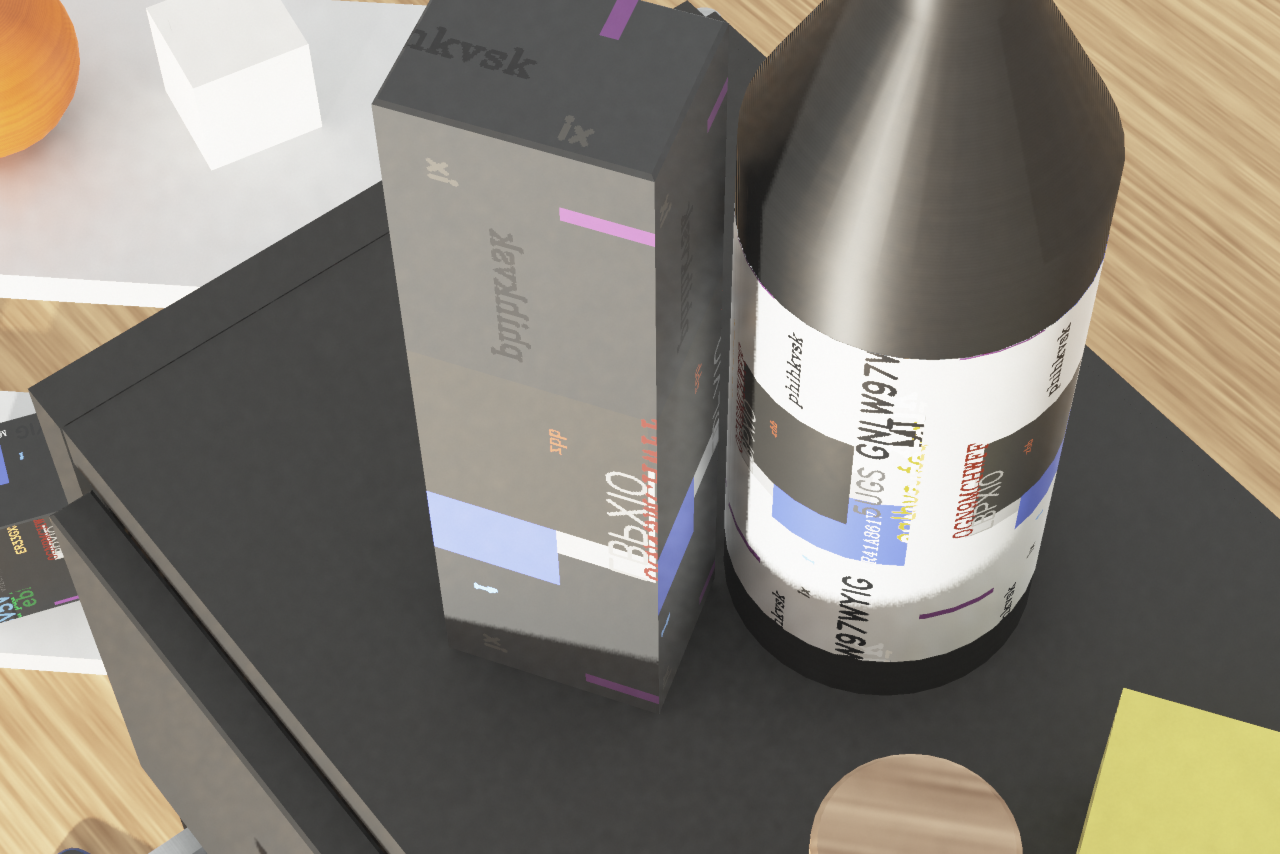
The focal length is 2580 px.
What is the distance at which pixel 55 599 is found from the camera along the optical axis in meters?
1.26

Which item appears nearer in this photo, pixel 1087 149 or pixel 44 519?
pixel 1087 149

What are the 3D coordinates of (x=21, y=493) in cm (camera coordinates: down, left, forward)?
(3.1, 29.0, 121.1)

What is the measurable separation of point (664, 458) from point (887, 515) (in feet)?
0.16

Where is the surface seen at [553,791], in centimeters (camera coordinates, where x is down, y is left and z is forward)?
(7.8, 1.8, 55.0)

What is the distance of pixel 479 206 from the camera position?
43.4 cm

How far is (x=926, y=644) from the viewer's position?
1.789ft

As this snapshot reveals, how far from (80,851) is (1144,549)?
2.434 feet

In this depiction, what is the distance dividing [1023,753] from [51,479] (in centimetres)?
75.4

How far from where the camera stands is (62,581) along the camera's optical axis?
49.24 inches

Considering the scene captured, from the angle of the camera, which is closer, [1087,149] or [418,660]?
[1087,149]

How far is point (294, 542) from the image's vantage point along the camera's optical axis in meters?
0.59

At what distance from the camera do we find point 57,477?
1216 millimetres

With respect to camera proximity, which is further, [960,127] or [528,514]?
[528,514]

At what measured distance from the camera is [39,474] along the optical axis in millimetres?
1217

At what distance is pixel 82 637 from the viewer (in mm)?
1257

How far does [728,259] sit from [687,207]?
0.19m
